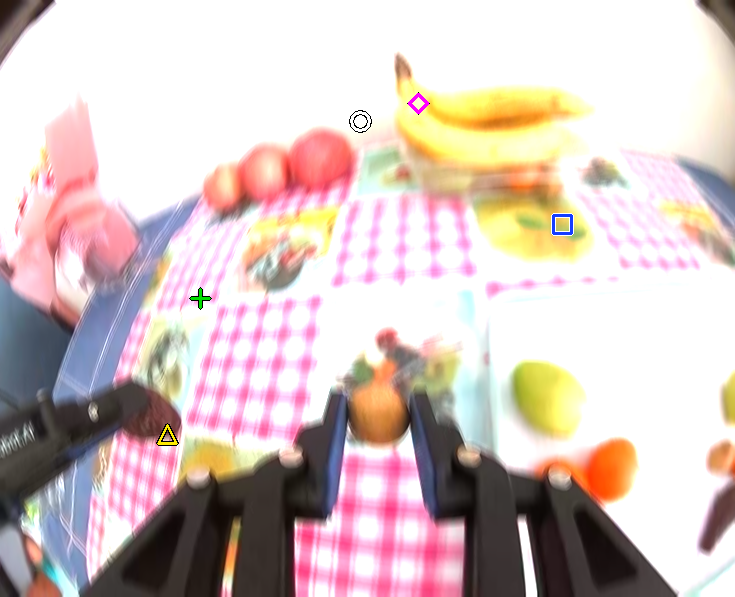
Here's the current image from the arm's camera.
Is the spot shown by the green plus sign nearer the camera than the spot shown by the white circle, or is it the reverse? the spot shown by the green plus sign
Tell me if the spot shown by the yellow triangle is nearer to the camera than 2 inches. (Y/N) N
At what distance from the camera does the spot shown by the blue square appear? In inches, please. 8.8 inches
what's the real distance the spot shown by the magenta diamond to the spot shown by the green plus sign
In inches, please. 11.5 inches
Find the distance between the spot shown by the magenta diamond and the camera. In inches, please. 9.4 inches
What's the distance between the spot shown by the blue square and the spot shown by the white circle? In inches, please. 11.1 inches
